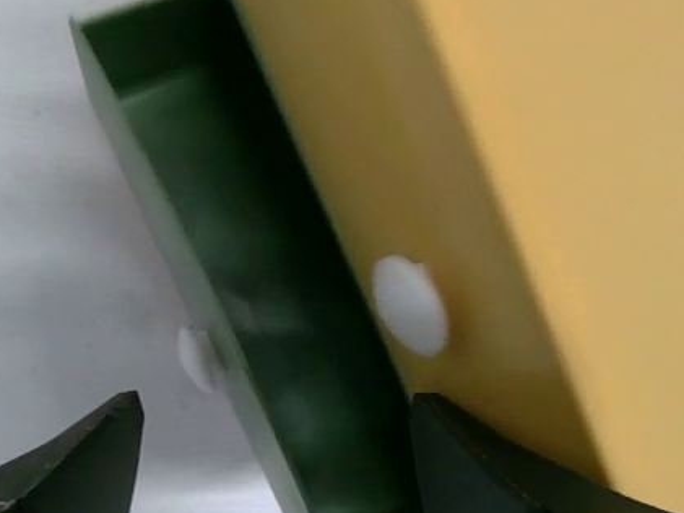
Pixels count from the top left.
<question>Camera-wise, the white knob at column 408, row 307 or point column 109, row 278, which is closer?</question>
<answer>white knob at column 408, row 307</answer>
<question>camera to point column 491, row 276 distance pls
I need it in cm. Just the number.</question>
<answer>10.8</answer>
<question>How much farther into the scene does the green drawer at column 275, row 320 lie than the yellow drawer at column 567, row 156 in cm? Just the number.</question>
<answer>14.4</answer>
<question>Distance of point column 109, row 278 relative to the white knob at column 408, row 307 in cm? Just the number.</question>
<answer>19.5</answer>
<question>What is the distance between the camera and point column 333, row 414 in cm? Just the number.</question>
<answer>25.2</answer>
